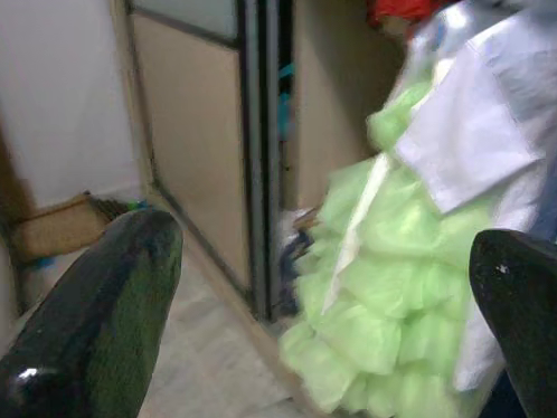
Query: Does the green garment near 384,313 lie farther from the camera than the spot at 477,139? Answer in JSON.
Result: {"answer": true}
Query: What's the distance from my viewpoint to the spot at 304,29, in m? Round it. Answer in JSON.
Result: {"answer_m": 0.87}
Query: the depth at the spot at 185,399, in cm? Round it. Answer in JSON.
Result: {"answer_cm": 98}
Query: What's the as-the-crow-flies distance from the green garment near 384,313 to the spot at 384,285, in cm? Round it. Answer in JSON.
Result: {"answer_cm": 4}
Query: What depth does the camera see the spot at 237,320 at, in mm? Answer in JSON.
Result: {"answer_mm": 1152}
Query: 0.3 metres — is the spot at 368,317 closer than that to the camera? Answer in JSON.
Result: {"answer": false}
